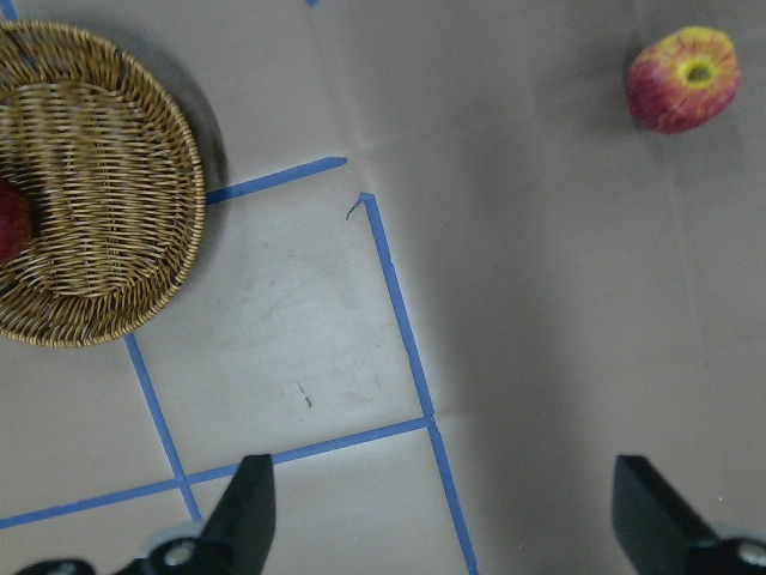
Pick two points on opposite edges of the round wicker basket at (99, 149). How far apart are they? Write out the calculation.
Actual size: about 22.9 cm
Edge pixels: (102, 38), (102, 342)
Apparent size = 342 - 38 = 304 px
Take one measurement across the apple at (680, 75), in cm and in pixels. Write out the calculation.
Actual size: about 6.3 cm
Edge pixels: (662, 38), (703, 121)
Apparent size = sqrt((703 - 662)^2 + (121 - 38)^2) = 93 px
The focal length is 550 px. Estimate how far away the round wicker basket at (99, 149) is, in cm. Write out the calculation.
Depth = focal length * actual size / apparent size = 550 * 22.9 / 304 = 41.4 cm
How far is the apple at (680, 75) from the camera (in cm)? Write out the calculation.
Depth = focal length * actual size / apparent size = 550 * 6.3 / 93 = 37.3 cm
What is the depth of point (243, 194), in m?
0.457
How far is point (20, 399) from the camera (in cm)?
49.4
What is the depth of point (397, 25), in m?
0.430
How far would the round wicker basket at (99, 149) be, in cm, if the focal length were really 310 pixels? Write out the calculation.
Depth = focal length * actual size / apparent size = 310 * 22.9 / 304 = 23.4 cm
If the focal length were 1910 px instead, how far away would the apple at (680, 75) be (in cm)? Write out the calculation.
Depth = focal length * actual size / apparent size = 1910 * 6.3 / 93 = 129.4 cm
